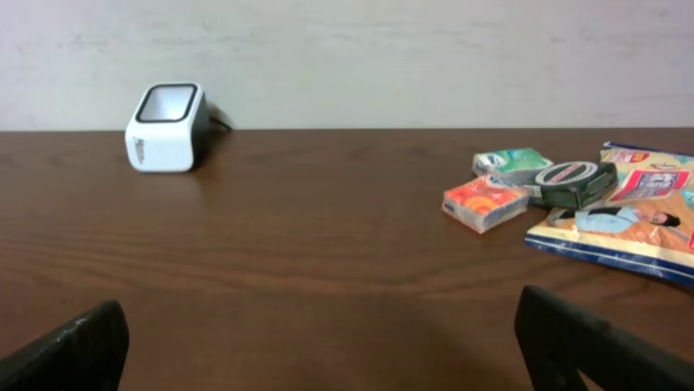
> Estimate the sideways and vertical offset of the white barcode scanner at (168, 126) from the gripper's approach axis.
The in-plane displacement from the gripper axis to the white barcode scanner at (168, 126) amounts to 18.3 cm to the left and 5.9 cm down.
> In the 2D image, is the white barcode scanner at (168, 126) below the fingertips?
No.
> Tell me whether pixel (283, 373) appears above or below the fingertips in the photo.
In the photo, pixel (283, 373) is below the fingertips.
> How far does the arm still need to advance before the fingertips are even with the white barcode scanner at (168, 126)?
The white barcode scanner at (168, 126) is 40.0 cm ahead.
